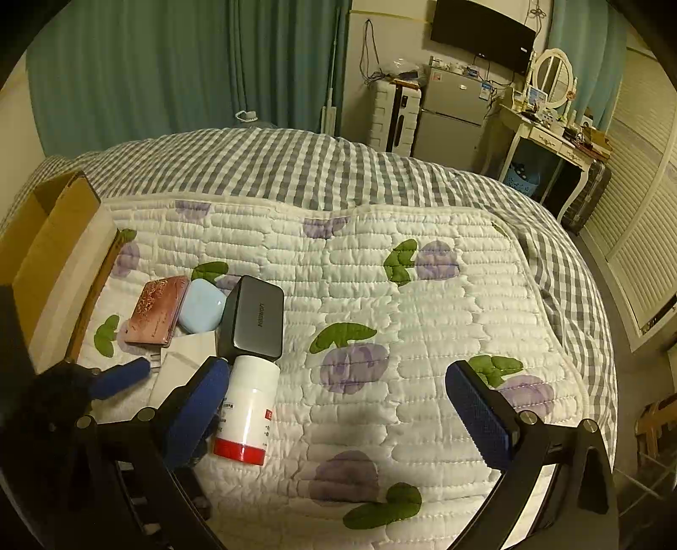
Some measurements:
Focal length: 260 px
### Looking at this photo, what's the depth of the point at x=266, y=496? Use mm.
129

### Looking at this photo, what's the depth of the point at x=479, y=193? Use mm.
318

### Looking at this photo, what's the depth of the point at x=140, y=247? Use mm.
223

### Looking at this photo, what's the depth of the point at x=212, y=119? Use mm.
1462

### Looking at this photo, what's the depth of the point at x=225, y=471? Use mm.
139

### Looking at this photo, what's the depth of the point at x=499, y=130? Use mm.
1343

